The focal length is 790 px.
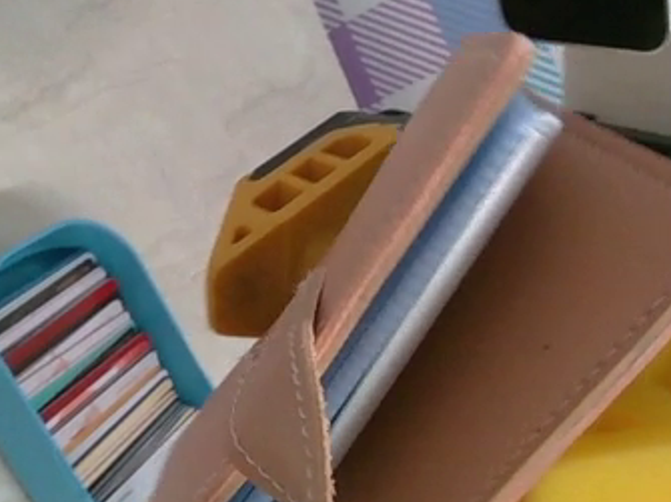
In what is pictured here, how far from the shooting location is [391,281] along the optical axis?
0.11m

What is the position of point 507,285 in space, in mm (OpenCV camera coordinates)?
(26, 5, 119)

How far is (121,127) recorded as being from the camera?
48.2cm

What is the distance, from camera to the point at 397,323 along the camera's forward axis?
4.50 inches

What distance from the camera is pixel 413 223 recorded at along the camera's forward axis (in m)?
0.11

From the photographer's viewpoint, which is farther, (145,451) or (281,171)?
(145,451)

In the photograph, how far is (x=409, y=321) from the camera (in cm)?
11.5

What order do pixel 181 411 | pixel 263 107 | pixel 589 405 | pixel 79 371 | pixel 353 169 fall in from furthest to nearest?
pixel 263 107 → pixel 181 411 → pixel 79 371 → pixel 353 169 → pixel 589 405

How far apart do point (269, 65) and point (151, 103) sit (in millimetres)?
158

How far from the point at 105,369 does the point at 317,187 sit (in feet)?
0.80

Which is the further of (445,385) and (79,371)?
(79,371)

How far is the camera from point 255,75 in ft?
2.05

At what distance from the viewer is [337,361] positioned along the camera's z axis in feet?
0.38

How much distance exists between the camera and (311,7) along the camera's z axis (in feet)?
2.42

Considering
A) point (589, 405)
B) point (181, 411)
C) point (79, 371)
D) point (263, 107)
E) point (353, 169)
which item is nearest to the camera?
point (589, 405)

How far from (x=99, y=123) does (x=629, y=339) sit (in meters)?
0.42

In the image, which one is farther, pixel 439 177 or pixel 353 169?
pixel 353 169

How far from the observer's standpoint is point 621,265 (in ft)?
0.35

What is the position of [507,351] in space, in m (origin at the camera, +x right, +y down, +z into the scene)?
(0.025, 0.014, 0.114)

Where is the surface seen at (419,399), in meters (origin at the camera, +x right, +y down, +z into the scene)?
(0.013, 0.023, 0.122)

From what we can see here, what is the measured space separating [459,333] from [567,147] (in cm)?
3.3

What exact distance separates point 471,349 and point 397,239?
2.3 cm

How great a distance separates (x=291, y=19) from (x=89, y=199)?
329 mm
